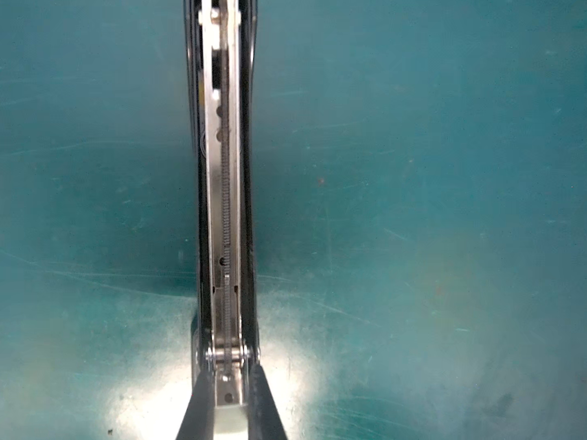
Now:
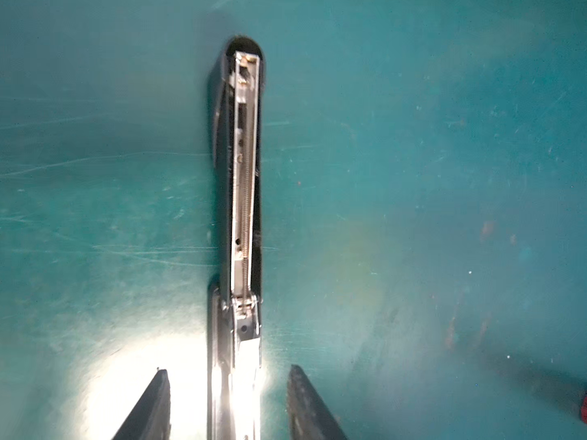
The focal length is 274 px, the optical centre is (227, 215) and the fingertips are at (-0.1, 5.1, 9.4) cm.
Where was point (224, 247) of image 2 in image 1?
[196, 269]
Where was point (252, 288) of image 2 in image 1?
[243, 335]
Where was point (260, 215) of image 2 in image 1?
[252, 223]
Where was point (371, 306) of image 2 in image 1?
[459, 385]
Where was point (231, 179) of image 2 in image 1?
[204, 169]
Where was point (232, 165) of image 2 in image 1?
[204, 146]
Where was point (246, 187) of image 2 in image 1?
[230, 177]
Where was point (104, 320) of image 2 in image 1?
[43, 358]
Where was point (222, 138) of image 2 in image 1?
[192, 110]
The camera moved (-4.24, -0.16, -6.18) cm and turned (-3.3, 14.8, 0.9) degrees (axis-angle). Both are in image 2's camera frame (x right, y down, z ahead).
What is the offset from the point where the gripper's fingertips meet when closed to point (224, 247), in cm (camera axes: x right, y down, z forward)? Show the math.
Match in image 1: (196, 269)
Lens distortion: small
Without the rotation = (196, 269) rotated by (3.3, -14.8, -0.9) degrees = (122, 257)
Disparity in x = 122 - 224 = -102 px
Pixels from centre = 122 - 227 = -105 px
Depth = (focal length · move right - pixels from centre · move ahead) / disparity = (274 · (-4.24) - (-105) · (-6.18)) / (-102) = (-1161.76 - 648.9) / (-102) = -1810.66 / (-102) = 17.8 cm
Right of the camera ≈ -0.2 cm
Down from the camera ≈ 1.9 cm
From the fingertips = (right, down, depth) - fingertips = (-0.2, 1.9, 17.8) - (-0.1, 5.1, 9.4) = (-0.1, -3.2, 8.4) cm
If I closed now, would that point be between the fingertips? no
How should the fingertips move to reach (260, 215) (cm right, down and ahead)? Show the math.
Match in image 1: (252, 223)
Lens distortion: small
Without the rotation = (252, 223) rotated by (3.3, -14.8, -0.9) degrees = (181, 207)
Disparity in x = 181 - 260 = -79 px
Pixels from centre = 181 - 227 = -46 px
Depth = (focal length · move right - pixels from centre · move ahead) / disparity = (274 · (-4.24) - (-46) · (-6.18)) / (-79) = (-1161.76 - 284.28) / (-79) = -1446.04 / (-79) = 18.3 cm
Right of the camera = (x - centre x) · depth / focal length = (260 - 227) · 18.3 / 274 = 2.2 cm
Down from the camera = (y - centre y) · depth / focal length = (215 - 215) · 18.3 / 274 = 0.0 cm
From the fingertips = (right, down, depth) - fingertips = (2.2, 0.0, 18.3) - (-0.1, 5.1, 9.4) = (2.3, -5.1, 8.9) cm
If I closed now, would that point be between the fingertips? no
